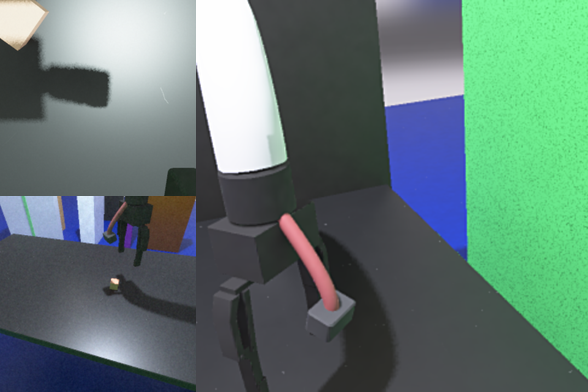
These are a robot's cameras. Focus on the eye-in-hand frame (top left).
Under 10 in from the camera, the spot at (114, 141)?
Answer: yes
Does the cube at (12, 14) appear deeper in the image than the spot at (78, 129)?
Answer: no
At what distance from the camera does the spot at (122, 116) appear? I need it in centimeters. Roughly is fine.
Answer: 18 cm
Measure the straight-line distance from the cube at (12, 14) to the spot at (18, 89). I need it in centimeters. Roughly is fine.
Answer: 6 cm
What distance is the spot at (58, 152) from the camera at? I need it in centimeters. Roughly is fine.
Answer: 19 cm
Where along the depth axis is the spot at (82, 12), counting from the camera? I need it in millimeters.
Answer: 153 mm
